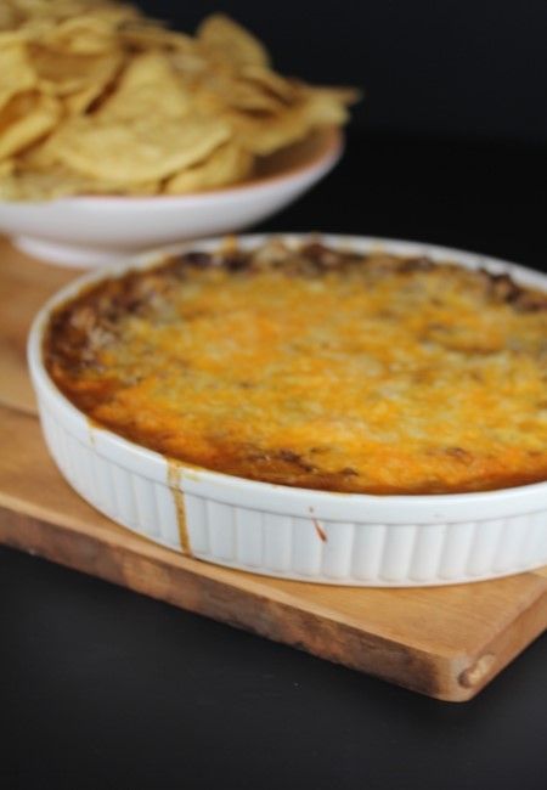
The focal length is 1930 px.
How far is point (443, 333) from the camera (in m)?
0.812
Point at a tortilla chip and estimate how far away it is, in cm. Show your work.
Pixel: (137, 146)
Opposite edges: (56, 152), (229, 136)
Size in the image = sqrt((229 - 56)**2 + (152 - 136)**2) = 174 px
Actual size ~ 8.0 cm
Distance = focal length * actual size / size in the image = 1930 * 8.0 / 174 = 88.7 cm
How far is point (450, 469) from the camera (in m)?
0.718
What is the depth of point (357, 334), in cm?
80.7
